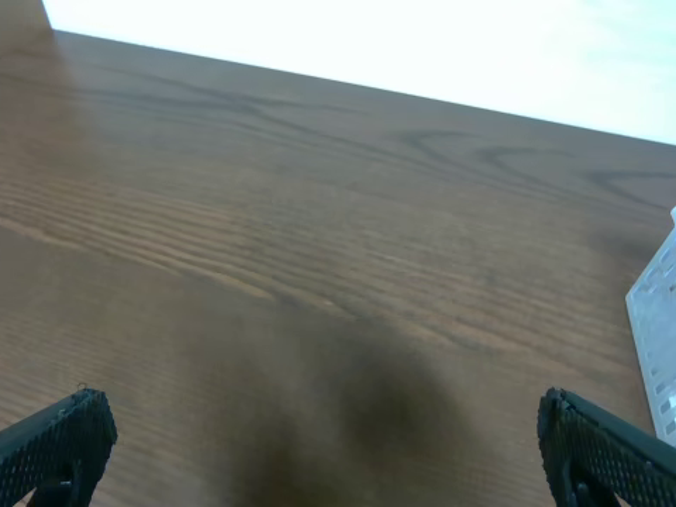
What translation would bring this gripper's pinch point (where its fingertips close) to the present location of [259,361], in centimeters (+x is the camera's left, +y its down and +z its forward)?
(4.8, 3.8, 20.8)

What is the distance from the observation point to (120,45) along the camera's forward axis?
23.89 inches

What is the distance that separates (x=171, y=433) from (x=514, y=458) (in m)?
0.20

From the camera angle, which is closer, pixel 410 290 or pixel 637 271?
pixel 410 290

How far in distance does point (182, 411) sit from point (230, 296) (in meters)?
0.09

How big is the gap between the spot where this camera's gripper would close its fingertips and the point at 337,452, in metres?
0.19

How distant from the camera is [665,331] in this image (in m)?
0.31

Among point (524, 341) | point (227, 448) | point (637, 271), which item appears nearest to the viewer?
point (227, 448)

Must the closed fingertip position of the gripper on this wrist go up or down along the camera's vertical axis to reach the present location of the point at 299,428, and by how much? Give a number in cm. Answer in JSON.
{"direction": "down", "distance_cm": 7.2}

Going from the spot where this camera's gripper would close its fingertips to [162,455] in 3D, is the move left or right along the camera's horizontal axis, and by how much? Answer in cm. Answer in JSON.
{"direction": "left", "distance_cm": 9.6}

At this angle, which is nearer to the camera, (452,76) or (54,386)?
(54,386)

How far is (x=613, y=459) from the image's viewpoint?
0.07 meters

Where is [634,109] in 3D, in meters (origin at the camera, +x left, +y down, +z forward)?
(-0.328, -0.160, 0.516)

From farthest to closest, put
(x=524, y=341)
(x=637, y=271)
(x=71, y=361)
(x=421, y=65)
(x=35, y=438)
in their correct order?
(x=421, y=65) > (x=637, y=271) > (x=524, y=341) > (x=71, y=361) > (x=35, y=438)

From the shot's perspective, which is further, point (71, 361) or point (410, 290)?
point (410, 290)

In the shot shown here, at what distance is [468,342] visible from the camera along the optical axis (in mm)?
330

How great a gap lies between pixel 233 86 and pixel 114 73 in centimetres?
14.9

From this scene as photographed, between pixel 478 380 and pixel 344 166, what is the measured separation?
9.60 inches

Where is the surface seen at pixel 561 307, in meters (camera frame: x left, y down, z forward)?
(-0.172, 0.042, 0.360)

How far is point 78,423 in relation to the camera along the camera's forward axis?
8.2cm

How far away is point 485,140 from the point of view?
1.687ft

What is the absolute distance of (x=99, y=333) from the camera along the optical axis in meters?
0.31

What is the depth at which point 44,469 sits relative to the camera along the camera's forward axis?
73mm

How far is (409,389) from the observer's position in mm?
300

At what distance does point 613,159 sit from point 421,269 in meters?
0.29

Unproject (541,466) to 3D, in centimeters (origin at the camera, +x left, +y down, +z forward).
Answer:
(-12.0, 12.6, 27.3)

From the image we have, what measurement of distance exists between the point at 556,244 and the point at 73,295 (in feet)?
1.30
